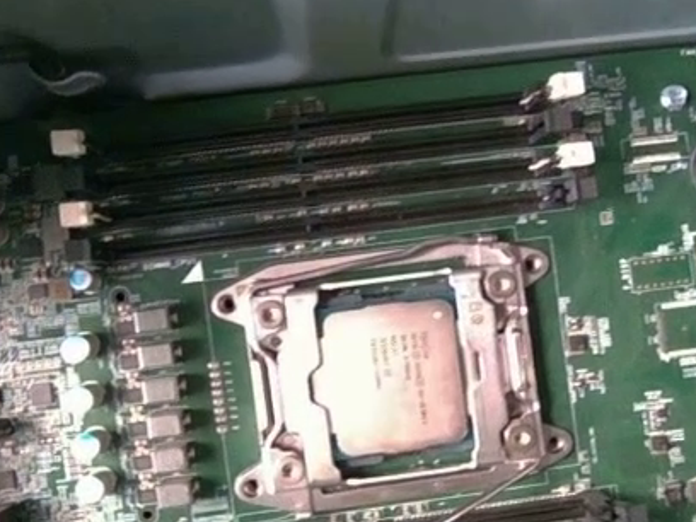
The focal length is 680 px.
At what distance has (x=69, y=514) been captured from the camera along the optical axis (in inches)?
7.94

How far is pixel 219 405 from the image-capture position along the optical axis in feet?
0.67

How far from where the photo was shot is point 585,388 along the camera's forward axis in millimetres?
205

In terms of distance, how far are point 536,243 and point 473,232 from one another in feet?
0.07

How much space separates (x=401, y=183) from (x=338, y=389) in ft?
0.21

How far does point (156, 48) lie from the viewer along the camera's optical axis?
0.18 m

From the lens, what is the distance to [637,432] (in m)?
0.20

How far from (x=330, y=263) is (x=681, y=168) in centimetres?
11.5

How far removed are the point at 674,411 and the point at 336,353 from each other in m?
0.11

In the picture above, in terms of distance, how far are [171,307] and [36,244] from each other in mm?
46

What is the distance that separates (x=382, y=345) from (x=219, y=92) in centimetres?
9.3

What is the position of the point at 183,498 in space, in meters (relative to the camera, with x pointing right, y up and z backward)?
(-0.048, -0.070, -0.195)

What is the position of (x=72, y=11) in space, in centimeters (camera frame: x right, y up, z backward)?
(-6.3, 5.7, -15.9)

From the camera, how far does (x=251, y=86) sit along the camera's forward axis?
0.694 ft

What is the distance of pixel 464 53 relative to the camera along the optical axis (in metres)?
0.20

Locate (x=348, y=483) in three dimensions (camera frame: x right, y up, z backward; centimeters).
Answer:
(0.0, -6.6, -19.7)

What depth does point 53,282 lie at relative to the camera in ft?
0.67

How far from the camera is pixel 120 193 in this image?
205 millimetres
